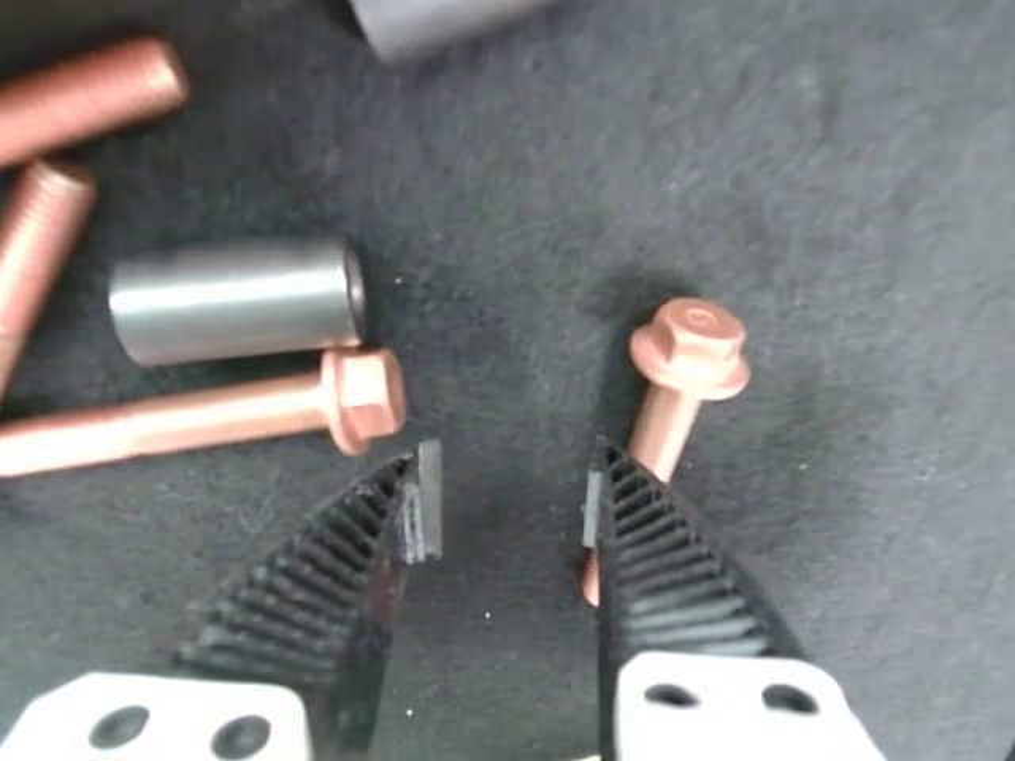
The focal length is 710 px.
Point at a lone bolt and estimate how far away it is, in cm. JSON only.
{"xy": [681, 389], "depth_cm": 12.4}
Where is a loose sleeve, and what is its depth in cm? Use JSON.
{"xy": [240, 300], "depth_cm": 11.5}
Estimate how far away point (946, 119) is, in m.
0.113
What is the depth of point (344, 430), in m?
0.123
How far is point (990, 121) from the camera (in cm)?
11.3
